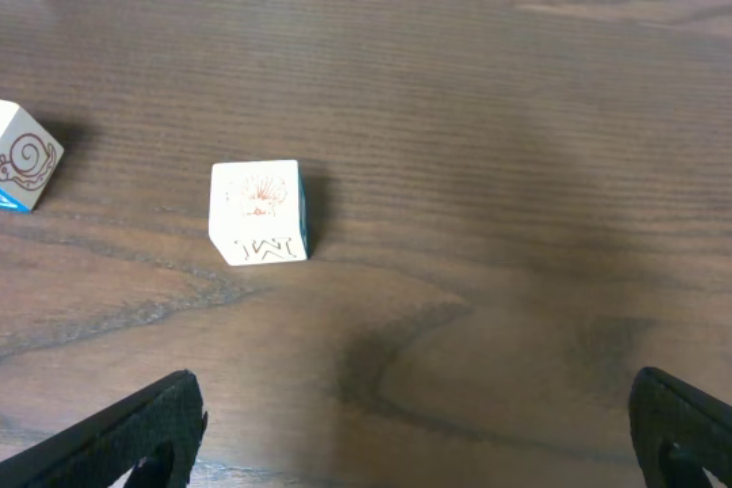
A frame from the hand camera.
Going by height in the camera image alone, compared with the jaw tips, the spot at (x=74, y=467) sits lower.
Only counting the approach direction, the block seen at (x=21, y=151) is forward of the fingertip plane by 8.6 cm.
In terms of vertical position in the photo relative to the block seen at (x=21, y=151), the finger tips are further down.
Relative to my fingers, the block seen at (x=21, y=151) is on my left.
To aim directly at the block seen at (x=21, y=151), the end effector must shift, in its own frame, up.
